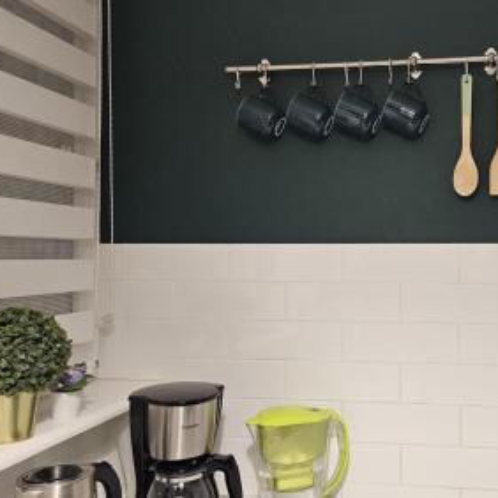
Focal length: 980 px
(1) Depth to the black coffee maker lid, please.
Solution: 207 centimeters
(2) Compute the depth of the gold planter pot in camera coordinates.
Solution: 184 centimeters
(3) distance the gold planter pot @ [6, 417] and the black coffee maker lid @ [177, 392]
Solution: 36 centimeters
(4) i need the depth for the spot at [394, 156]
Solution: 227 centimeters
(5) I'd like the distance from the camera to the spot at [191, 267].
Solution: 233 centimeters
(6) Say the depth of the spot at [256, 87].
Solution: 234 centimeters
